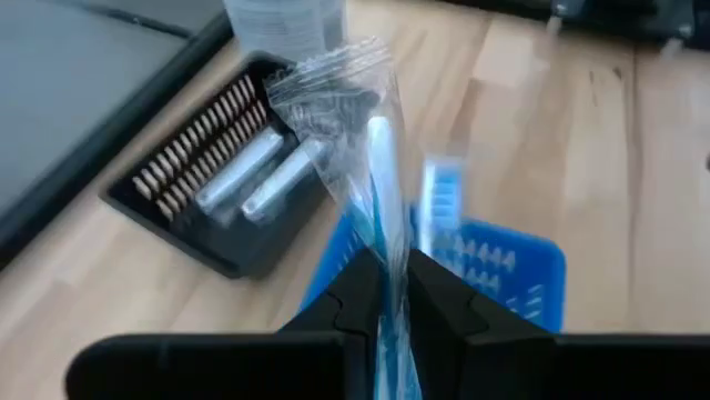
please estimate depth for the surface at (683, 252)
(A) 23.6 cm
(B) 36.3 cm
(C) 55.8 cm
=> A
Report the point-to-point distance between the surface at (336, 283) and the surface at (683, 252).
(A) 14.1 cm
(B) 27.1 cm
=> B
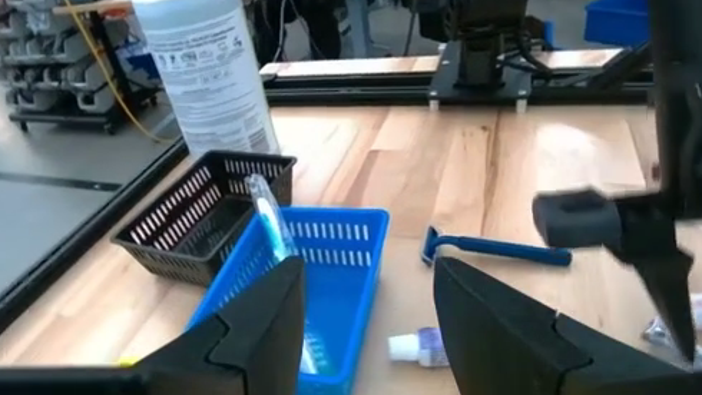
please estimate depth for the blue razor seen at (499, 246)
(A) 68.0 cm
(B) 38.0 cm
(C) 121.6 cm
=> B
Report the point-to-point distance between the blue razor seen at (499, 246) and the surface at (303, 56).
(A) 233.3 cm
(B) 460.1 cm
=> A
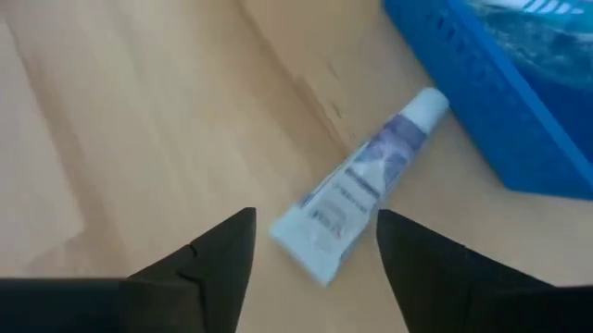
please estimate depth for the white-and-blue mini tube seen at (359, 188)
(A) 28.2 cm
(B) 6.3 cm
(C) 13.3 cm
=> C
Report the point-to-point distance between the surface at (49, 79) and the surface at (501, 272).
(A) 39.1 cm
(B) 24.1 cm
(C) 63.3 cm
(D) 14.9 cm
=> B
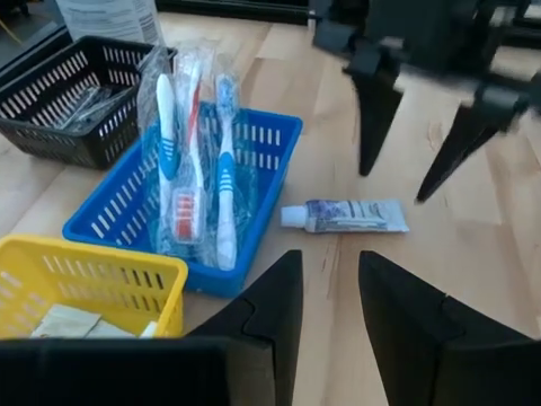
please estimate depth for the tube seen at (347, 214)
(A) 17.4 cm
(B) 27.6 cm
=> B
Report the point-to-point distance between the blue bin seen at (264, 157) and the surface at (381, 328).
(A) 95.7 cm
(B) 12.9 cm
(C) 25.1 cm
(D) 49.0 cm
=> C
